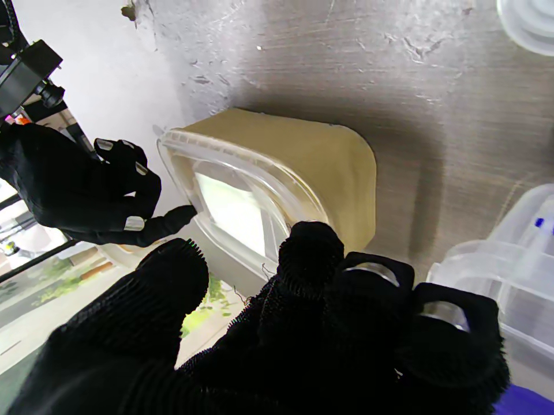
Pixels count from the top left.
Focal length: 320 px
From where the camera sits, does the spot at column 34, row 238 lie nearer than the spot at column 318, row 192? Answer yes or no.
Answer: no
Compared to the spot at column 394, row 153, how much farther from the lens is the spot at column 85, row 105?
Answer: 368 millimetres
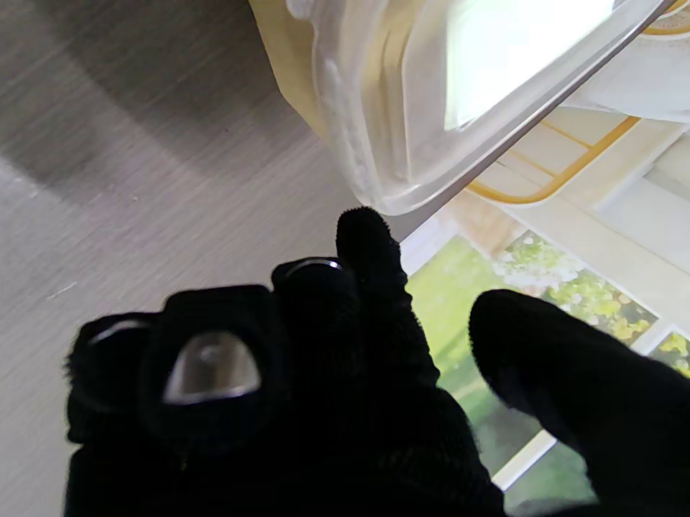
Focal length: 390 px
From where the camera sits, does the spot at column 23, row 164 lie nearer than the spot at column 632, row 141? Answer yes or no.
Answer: yes
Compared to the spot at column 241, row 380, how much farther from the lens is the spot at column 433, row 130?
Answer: 88 millimetres
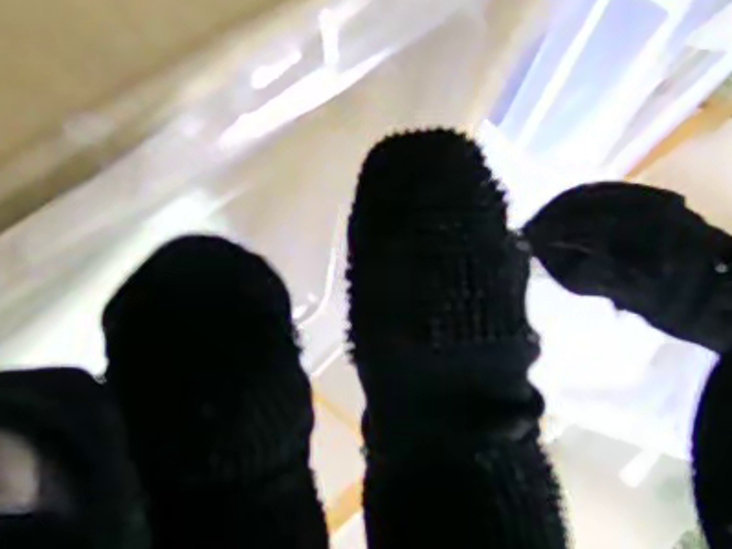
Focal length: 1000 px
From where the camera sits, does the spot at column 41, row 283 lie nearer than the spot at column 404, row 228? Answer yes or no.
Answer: yes
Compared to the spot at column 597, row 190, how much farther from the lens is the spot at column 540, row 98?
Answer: 63 millimetres
